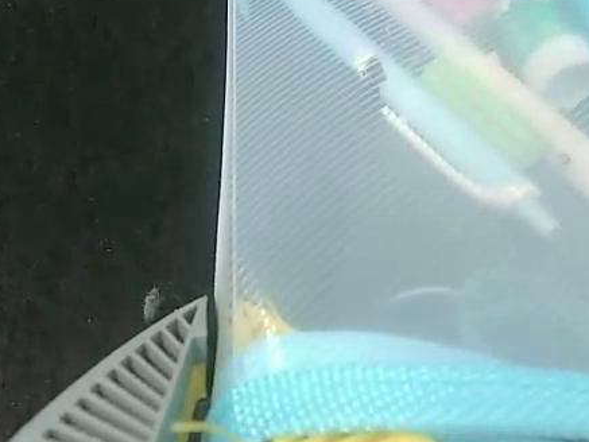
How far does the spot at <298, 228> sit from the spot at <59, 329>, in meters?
0.124 meters

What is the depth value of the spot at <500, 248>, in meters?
0.187 meters

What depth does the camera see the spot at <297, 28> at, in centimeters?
20.4 centimeters

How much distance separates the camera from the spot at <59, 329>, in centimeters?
24.1 centimeters

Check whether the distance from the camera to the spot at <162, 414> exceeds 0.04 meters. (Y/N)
Y

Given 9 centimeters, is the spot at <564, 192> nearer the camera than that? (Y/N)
N

